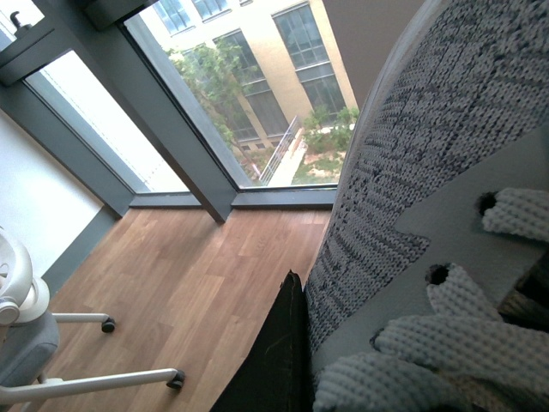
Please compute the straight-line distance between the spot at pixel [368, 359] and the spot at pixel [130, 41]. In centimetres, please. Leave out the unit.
125.8
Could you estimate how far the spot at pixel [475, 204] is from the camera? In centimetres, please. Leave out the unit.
6.2
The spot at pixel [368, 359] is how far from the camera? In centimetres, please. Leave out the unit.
6.0
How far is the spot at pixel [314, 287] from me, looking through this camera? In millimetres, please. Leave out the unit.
84
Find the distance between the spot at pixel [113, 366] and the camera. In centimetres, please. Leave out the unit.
114.6
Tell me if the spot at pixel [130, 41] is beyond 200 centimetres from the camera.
no
